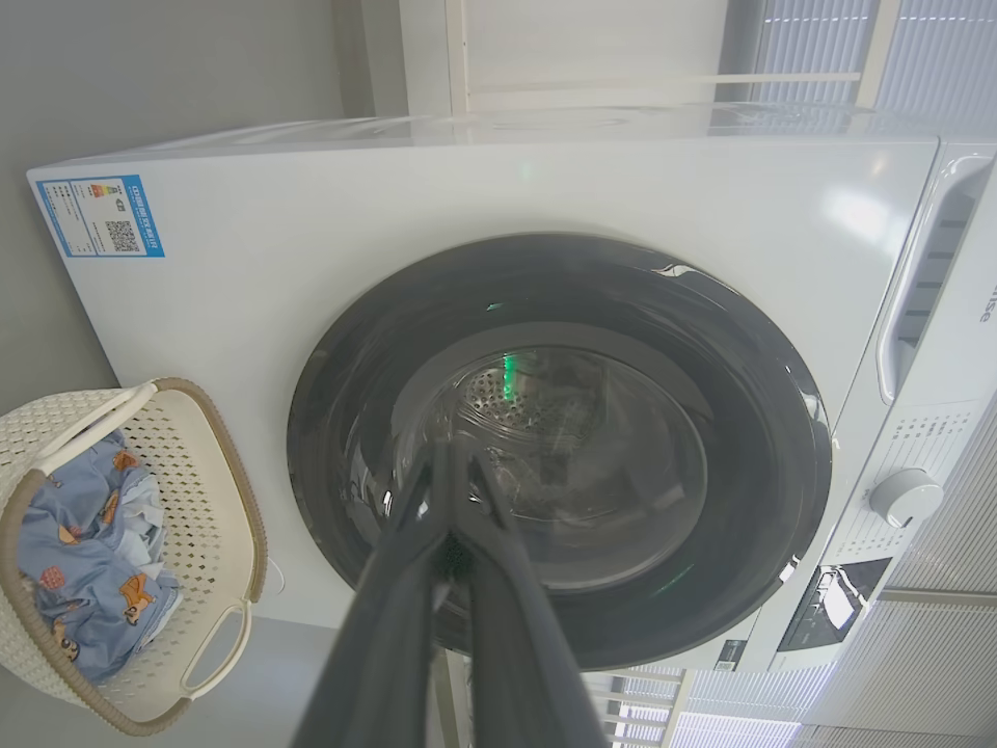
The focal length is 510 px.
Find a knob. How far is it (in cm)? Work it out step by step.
Location: (908, 495)
Opposite edges: (885, 519), (929, 475)
Size in pixels = √((929 - 885)² + (519 - 475)²) = 62 px
Real size ≈ 5.0 cm
Depth = focal length · real size / size in pixels = 510 · 5.0 / 62 = 41.1 cm
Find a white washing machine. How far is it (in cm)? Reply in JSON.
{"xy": [700, 297], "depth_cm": 32.7}
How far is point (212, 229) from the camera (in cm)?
38.8
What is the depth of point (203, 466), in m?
0.513
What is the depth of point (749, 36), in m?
0.898
